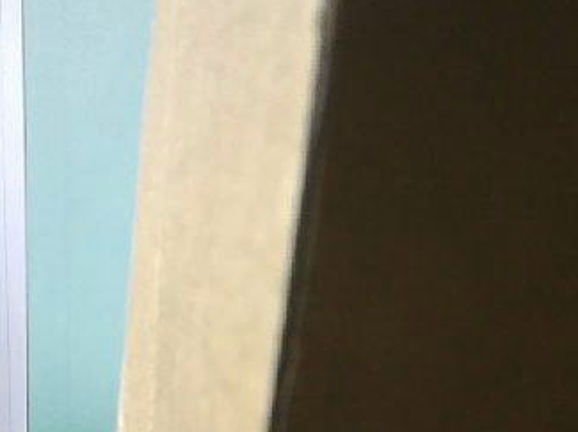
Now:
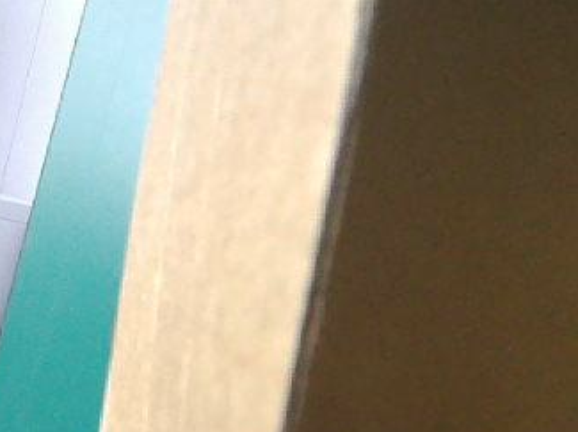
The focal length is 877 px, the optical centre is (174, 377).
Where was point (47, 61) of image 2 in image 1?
[22, 367]
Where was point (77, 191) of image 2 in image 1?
out of view
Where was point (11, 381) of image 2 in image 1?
out of view
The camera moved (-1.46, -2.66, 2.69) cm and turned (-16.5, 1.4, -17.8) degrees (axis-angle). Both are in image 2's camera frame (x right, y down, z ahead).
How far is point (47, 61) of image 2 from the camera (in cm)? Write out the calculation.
In image 1: (22, 367)
Lens distortion: small
With the camera's turn undone = (22, 367) rotated by (16.5, -1.4, 17.8) degrees = (43, 56)
Shift in y = 56 - 61 = -5 px, too small to triangulate
Estimated depth ≈ 238.1 cm
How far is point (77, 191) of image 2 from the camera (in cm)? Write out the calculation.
In image 1: out of view, so can't triangulate
Estimated depth ≈ 51.6 cm
